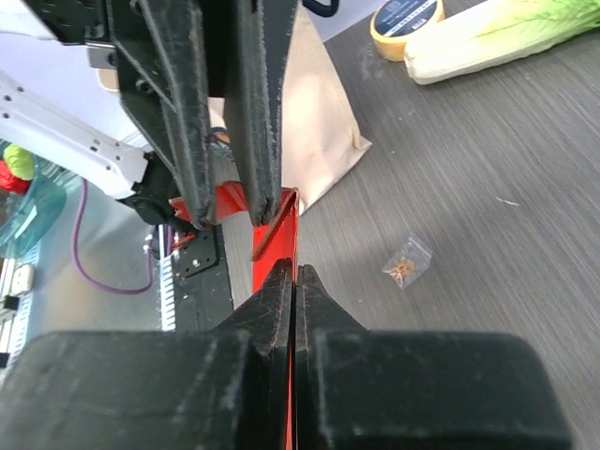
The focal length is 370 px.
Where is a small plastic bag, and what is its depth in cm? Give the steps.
Position in the image: (409, 262)
Edge pixels: (394, 279), (426, 244)
Apparent size = sqrt((426 - 394)**2 + (279 - 244)**2) = 47 px
Physical size ~ 5.5 cm
Depth = focal length * physical size / apparent size = 370 * 5.5 / 47 = 43.3 cm
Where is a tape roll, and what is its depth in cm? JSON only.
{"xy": [398, 19], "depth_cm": 54.5}
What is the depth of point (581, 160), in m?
0.40
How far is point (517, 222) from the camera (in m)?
0.40
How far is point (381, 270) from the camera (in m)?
0.45
